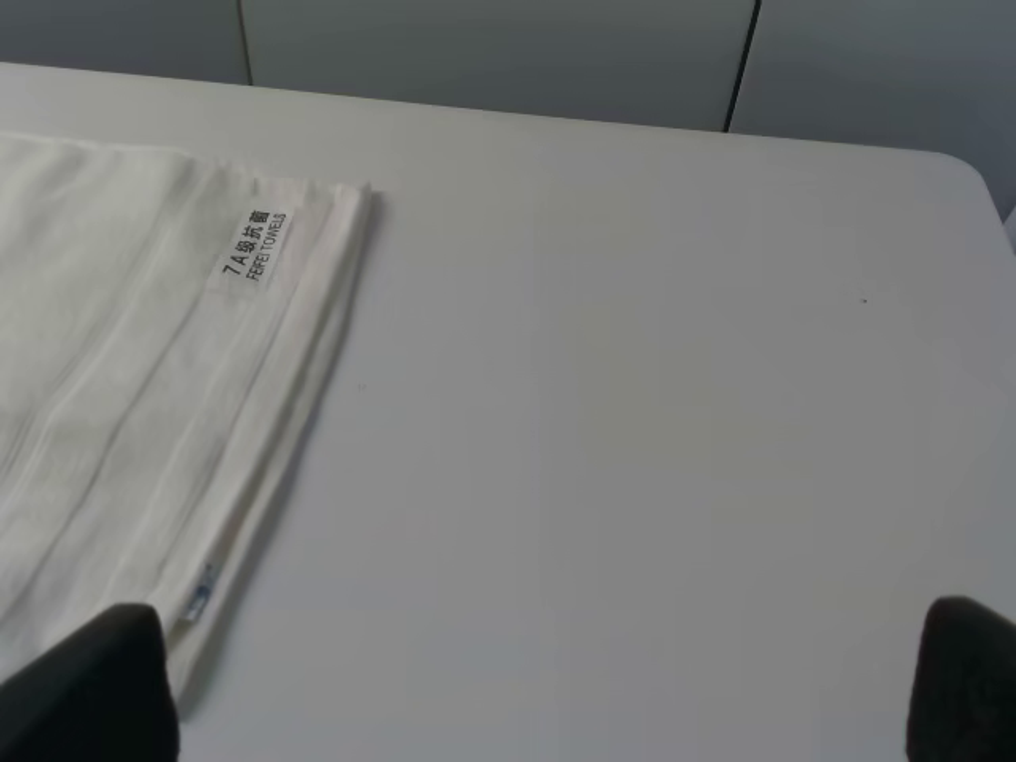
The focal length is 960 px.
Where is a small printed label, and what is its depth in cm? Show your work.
Position in the image: (245, 269)
Edge pixels: (230, 240), (277, 260)
Apparent size = √((277 − 230)² + (260 − 240)²) = 51 px
Real size ≈ 3.0 cm
Distance = focal length × real size / apparent size = 960 × 3.0 / 51 = 56.5 cm
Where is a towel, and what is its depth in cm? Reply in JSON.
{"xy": [178, 284], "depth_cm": 52.0}
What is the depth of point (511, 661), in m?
0.395
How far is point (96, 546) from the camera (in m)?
0.414
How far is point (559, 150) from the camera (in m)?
0.630
